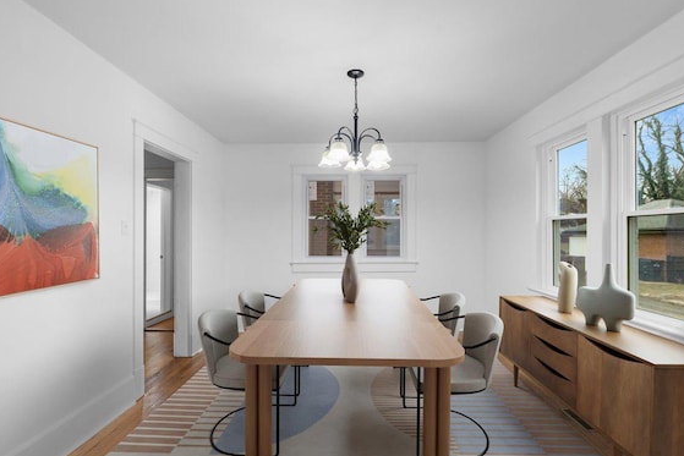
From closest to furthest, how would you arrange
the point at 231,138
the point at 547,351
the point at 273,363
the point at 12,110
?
1. the point at 273,363
2. the point at 12,110
3. the point at 547,351
4. the point at 231,138

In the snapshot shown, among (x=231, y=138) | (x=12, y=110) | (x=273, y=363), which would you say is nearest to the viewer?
(x=273, y=363)

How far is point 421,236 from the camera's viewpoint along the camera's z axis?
5574 mm

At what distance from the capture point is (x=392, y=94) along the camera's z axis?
3638mm

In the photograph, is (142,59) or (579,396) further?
(142,59)

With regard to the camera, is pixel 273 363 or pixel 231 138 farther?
pixel 231 138

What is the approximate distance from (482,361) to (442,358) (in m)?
0.94

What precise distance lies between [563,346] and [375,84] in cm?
245

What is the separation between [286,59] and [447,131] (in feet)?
8.84

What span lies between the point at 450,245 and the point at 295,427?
3545mm

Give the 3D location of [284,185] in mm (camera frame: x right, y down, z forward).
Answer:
(-809, -601, 5647)

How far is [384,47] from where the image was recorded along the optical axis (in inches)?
106

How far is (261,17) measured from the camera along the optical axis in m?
2.34

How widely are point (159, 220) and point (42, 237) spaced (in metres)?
4.18

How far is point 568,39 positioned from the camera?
2595 mm

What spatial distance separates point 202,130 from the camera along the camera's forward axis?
15.9ft

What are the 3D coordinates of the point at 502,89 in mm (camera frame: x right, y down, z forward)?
(1413, -1217, 3526)

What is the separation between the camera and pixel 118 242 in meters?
3.10

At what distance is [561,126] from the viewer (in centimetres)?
352

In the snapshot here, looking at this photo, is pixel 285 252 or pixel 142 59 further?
pixel 285 252

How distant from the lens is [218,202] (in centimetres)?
540

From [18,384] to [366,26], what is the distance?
282 centimetres

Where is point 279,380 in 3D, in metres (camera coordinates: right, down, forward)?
(-0.39, 0.95, 2.46)
